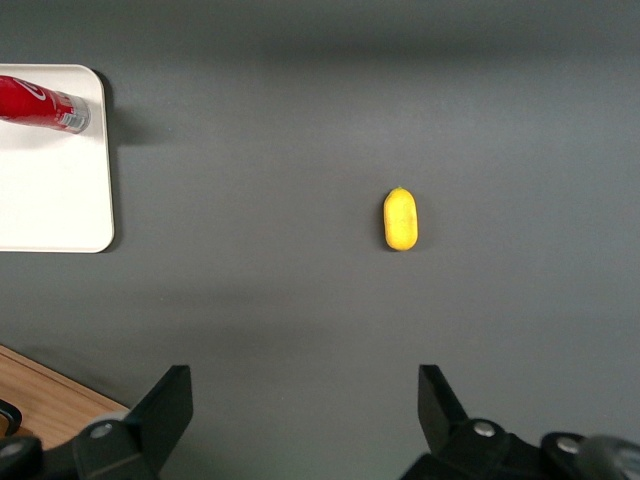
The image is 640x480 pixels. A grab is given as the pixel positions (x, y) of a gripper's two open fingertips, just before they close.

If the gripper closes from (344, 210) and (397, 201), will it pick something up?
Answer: No

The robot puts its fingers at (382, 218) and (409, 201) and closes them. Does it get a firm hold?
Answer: No

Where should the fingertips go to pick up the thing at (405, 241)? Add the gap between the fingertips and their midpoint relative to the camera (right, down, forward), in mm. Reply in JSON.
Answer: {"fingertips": [[375, 220], [419, 215]], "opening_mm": 63, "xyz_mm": [103, -32, 544]}

